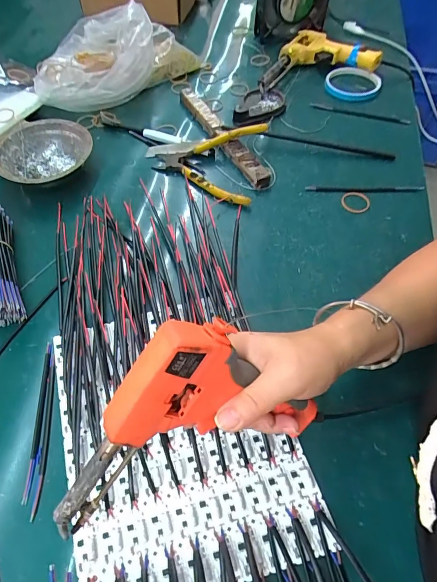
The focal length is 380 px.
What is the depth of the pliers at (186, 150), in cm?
51.7
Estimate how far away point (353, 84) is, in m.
0.614
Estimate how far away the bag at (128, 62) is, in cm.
56.2
